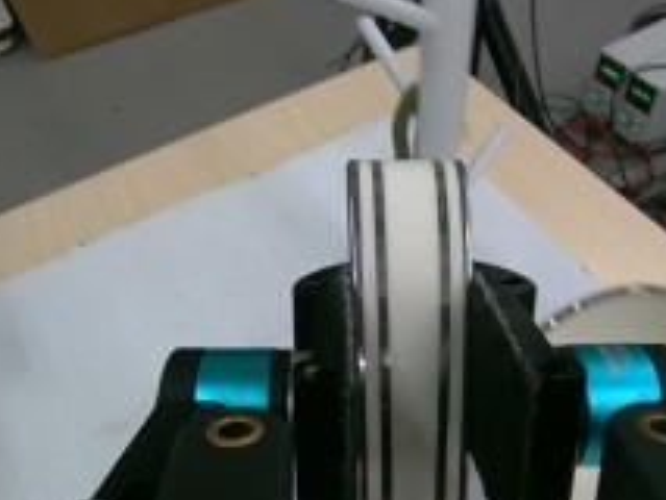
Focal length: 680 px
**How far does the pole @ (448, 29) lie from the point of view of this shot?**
Approximately 0.257 meters.

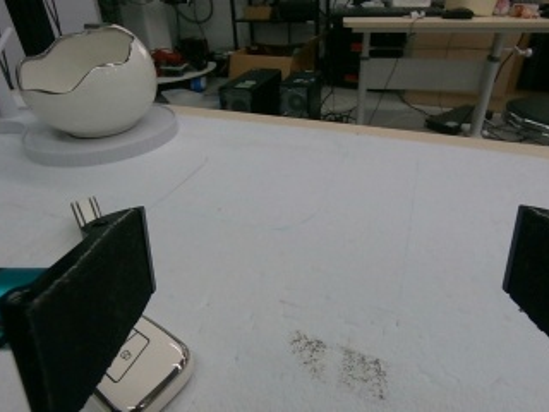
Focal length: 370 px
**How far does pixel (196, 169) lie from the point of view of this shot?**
Approximately 0.363 meters.

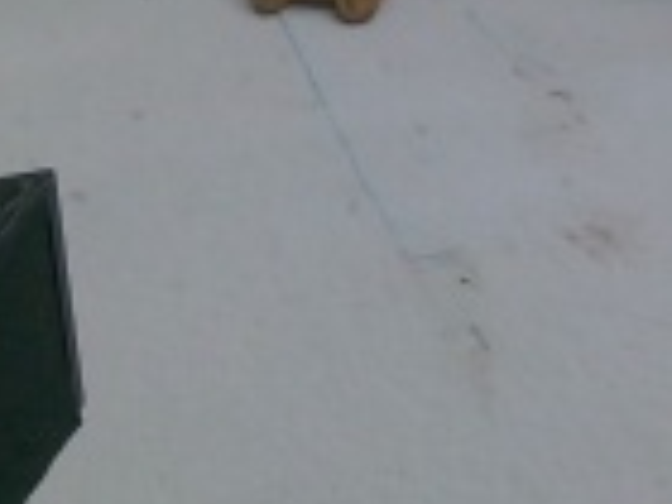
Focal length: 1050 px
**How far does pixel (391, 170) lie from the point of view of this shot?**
Approximately 0.242 meters.

